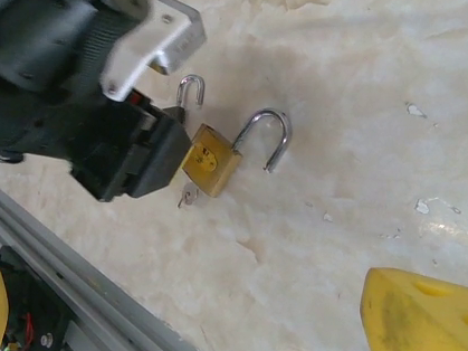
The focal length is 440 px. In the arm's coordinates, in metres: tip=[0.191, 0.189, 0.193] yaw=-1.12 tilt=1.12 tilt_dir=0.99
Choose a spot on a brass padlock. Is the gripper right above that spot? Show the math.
Brass padlock: at (209, 159)
Going straight down, the gripper lands at: (463, 306)
Error right in the picture ≈ -0.143 m
Error up in the picture ≈ 0.109 m
Picture right, in the arm's axes = (cos(yaw), sin(yaw)) = (cos(-1.12), sin(-1.12)) = (0.436, -0.900)
Picture up, in the arm's axes = (-sin(yaw), cos(yaw)) = (0.900, 0.436)
Move = error right · picture right + error up · picture up = -0.143 · (0.436, -0.900) + 0.109 · (0.900, 0.436) = (0.036, 0.176) m
Goal = tip + move = (0.191, 0.189) + (0.036, 0.176) = (0.227, 0.365) m
Distance to move = √(0.036² + 0.176²) = 0.180 m
Lined up (within 0.02 m)? 0.180 ≥ 0.02, so no
